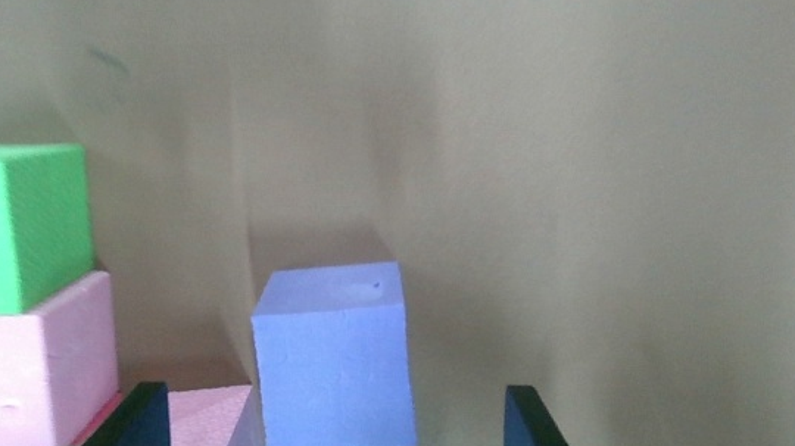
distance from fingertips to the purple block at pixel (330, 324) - 1.8 inches
